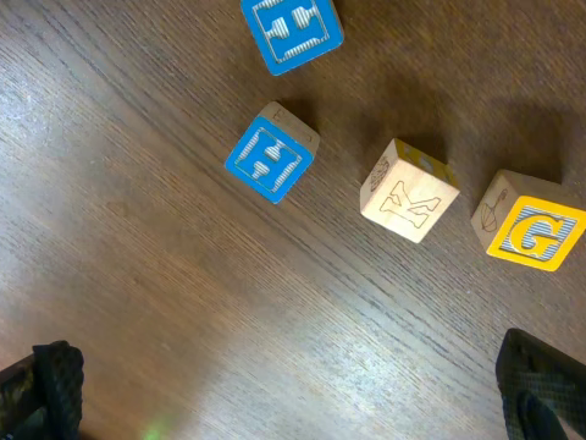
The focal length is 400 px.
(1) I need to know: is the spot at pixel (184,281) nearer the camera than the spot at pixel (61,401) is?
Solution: No
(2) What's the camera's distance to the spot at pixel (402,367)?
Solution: 0.255 m or so.
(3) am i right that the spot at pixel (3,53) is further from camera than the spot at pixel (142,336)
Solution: No
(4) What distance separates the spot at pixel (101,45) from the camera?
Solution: Around 0.190 m.
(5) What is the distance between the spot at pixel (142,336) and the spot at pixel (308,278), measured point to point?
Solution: Roughly 0.137 m in a straight line.
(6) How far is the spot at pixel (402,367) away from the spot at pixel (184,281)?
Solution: About 0.149 m apart.
